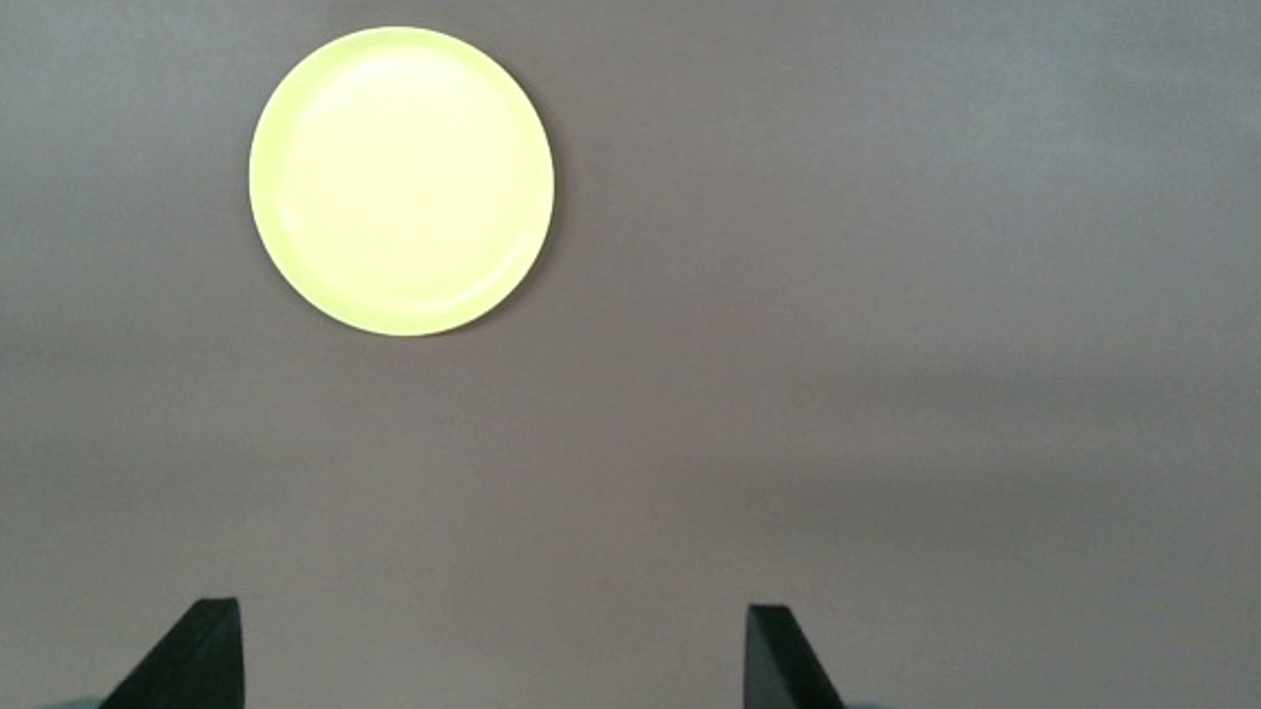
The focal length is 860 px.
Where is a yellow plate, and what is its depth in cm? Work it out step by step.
Position in the image: (400, 155)
Opposite edges: (292, 71), (511, 290)
Apparent size = √((511 − 292)² + (290 − 71)²) = 310 px
Physical size ≈ 18.5 cm
Depth = focal length × physical size ÷ apparent size = 860 × 18.5 ÷ 310 = 51.3 cm
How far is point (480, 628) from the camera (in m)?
0.584
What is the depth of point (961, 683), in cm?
58.5
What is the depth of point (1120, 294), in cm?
53.7
